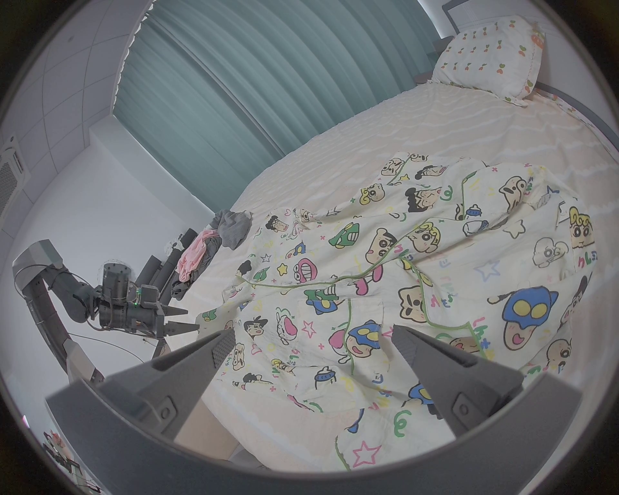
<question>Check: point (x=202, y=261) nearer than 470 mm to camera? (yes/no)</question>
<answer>no</answer>
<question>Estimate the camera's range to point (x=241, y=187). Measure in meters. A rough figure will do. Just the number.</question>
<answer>1.98</answer>
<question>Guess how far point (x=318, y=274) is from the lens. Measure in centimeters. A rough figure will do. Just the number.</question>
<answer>24</answer>
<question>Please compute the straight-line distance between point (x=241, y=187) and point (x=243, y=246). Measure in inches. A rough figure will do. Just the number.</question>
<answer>69</answer>
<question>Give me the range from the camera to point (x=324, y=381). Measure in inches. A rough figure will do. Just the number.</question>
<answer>5</answer>
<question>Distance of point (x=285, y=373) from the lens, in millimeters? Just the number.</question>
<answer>172</answer>
